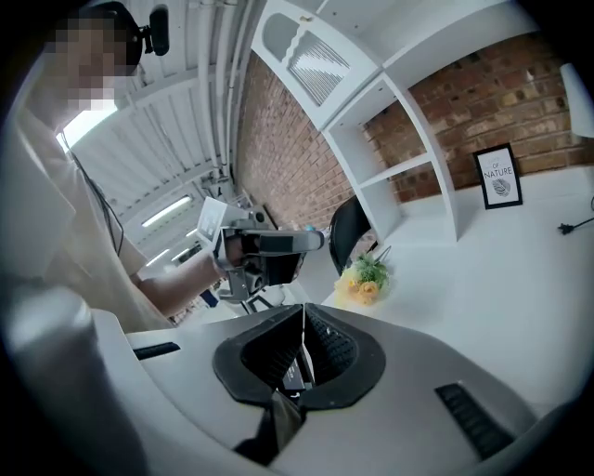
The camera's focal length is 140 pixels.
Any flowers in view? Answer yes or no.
yes
